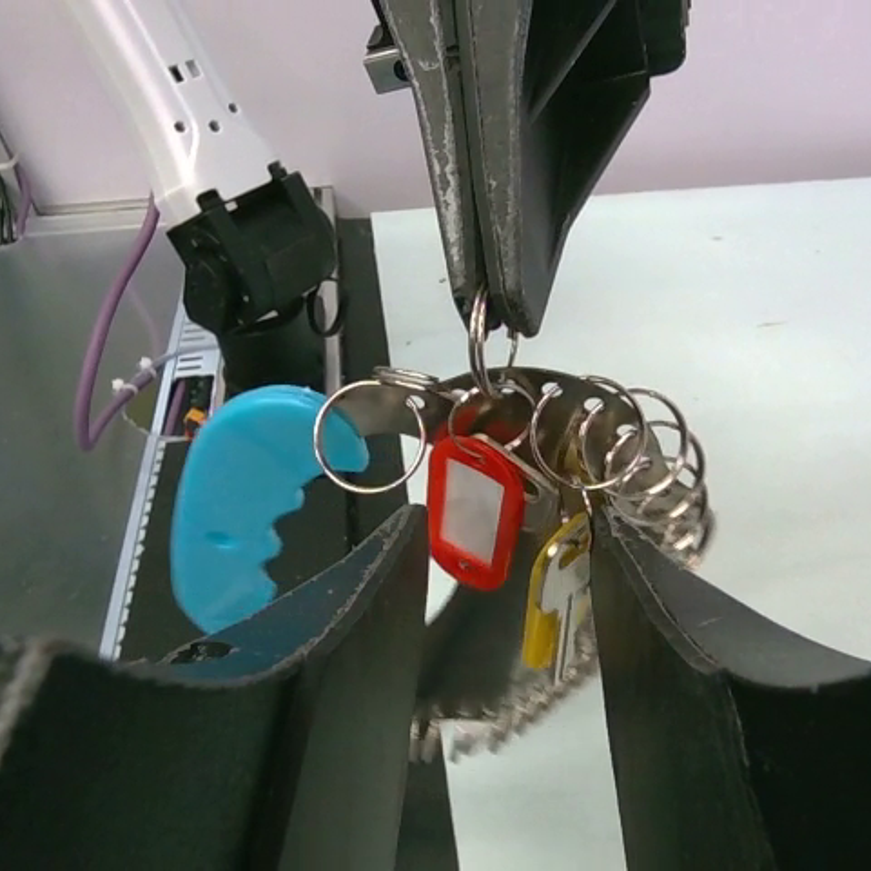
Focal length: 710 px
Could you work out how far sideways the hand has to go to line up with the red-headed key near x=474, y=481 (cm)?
Looks like 0.7 cm to the left.
